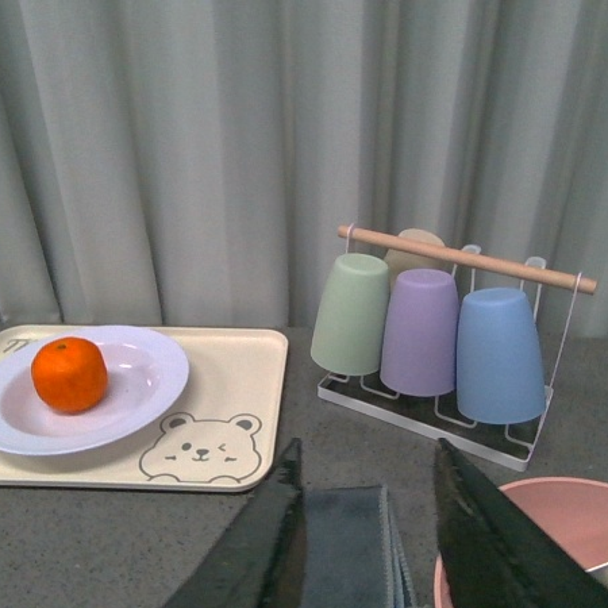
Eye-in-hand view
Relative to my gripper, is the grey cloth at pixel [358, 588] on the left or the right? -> right
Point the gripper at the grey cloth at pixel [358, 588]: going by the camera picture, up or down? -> down
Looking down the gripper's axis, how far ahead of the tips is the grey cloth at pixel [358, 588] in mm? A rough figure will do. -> 171
